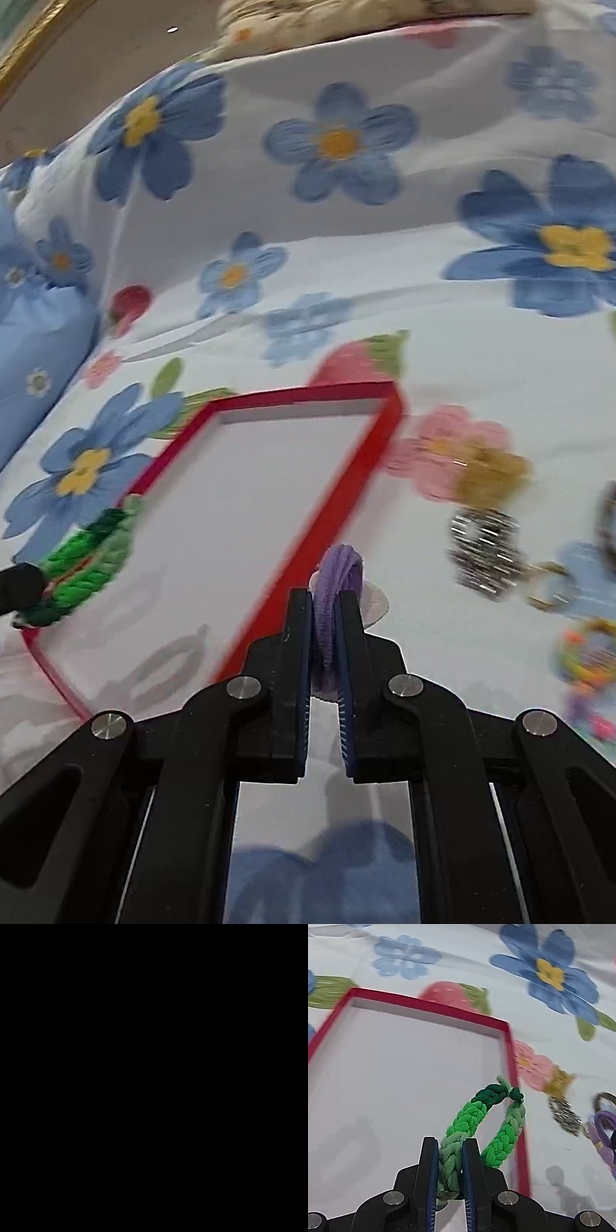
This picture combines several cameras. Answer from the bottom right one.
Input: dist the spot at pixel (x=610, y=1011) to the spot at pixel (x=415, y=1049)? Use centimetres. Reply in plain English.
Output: Going straight from the spot at pixel (x=610, y=1011) to the spot at pixel (x=415, y=1049) covers 50.7 cm.
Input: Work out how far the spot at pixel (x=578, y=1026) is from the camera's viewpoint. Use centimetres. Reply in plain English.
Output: The camera sees the spot at pixel (x=578, y=1026) at a depth of 44.9 cm.
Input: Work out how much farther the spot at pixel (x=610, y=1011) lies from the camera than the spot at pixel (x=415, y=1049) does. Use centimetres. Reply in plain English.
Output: How much farther the spot at pixel (x=610, y=1011) is than the spot at pixel (x=415, y=1049) from the camera: 26.4 cm.
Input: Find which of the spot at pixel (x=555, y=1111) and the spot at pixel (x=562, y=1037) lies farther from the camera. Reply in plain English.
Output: When the spot at pixel (x=555, y=1111) and the spot at pixel (x=562, y=1037) are compared by camera distance, the farther is the spot at pixel (x=562, y=1037).
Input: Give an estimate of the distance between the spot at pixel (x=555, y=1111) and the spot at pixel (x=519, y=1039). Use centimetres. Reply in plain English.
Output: In the real scene, the spot at pixel (x=555, y=1111) and the spot at pixel (x=519, y=1039) are separated by 11.8 cm, point to point.
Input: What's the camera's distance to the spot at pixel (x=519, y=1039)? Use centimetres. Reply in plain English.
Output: From the lens, the spot at pixel (x=519, y=1039) is about 37.3 cm away.
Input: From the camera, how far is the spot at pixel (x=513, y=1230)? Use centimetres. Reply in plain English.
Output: From the viewpoint of this photo, the spot at pixel (x=513, y=1230) is 6.3 cm away.
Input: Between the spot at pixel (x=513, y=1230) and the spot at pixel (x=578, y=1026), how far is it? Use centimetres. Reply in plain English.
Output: The spot at pixel (x=578, y=1026) and the spot at pixel (x=513, y=1230) sit about 45.3 cm from each other.
